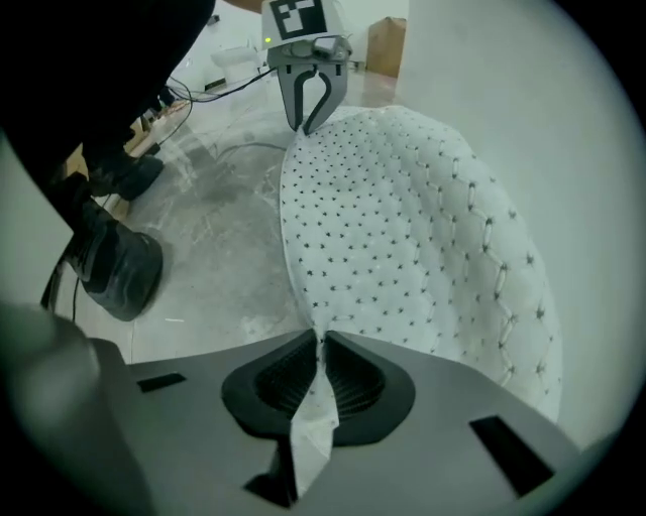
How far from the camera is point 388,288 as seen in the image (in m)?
0.123

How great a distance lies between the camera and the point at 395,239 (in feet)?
0.443

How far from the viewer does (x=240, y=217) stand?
6.08 inches

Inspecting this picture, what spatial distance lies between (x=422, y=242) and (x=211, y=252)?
0.697ft

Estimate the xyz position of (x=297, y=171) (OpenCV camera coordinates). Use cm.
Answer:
(-2.8, -9.9, 16.2)

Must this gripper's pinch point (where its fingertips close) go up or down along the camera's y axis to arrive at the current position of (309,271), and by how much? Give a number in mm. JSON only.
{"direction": "up", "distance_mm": 40}

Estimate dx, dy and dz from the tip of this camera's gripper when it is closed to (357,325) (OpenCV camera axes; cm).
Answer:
(3.6, 0.2, 0.8)

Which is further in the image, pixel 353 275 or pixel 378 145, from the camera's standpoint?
pixel 378 145

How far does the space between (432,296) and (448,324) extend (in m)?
0.031

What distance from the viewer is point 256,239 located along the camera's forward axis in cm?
14.3

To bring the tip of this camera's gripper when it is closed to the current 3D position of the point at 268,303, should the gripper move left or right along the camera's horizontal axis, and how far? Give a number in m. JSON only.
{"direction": "left", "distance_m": 0.036}

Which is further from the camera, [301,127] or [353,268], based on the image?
[301,127]

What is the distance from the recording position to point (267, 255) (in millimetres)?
135

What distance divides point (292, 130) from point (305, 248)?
0.249 m

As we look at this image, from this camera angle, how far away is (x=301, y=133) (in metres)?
0.197

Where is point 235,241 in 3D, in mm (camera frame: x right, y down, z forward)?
(-87, -16, 143)

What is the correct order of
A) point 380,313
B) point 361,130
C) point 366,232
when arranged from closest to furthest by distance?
point 380,313
point 366,232
point 361,130

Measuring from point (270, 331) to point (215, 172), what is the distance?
9.56 inches

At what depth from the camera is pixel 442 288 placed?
117mm

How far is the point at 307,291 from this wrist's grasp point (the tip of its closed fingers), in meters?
0.030

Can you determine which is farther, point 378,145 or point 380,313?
point 378,145

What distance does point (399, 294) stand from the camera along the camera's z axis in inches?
4.74

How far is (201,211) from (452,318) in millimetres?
303

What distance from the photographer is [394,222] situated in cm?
14.0

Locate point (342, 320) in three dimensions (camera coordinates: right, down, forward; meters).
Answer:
(0.017, 0.051, 0.116)

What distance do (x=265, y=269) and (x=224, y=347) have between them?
0.077 metres

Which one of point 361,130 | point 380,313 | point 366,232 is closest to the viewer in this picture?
point 380,313
